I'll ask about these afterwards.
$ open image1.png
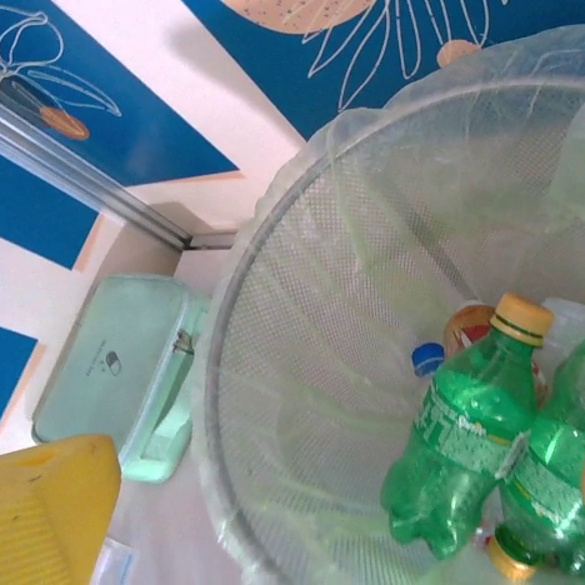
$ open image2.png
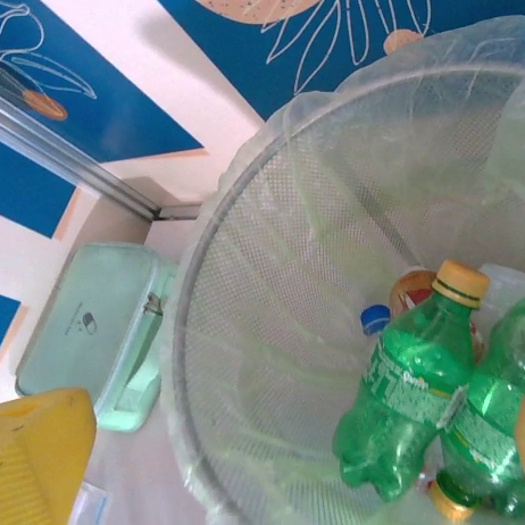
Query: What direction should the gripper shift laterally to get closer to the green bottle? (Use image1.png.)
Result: right
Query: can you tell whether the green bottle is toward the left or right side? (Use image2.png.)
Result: right
